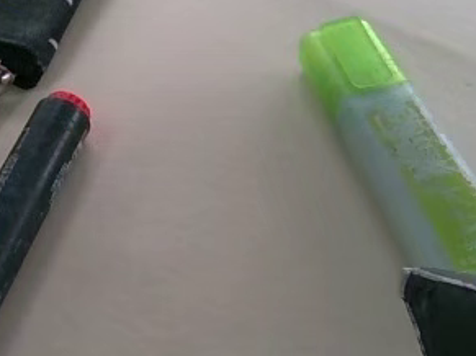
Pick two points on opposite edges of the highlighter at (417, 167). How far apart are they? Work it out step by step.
True size ≈ 2.2 cm
Opposite edges: (375, 197), (450, 145)
Size in the image = √((450 − 375)² + (197 − 145)²) = 91 px
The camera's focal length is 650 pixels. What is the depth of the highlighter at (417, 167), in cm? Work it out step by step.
Depth = focal length × true size / size in the image = 650 × 2.2 / 91 = 15.7 cm
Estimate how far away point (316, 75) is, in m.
0.193
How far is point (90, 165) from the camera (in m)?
0.192
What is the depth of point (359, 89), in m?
0.179
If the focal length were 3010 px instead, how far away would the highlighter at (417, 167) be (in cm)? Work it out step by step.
Depth = focal length × true size / size in the image = 3010 × 2.2 / 91 = 72.8 cm
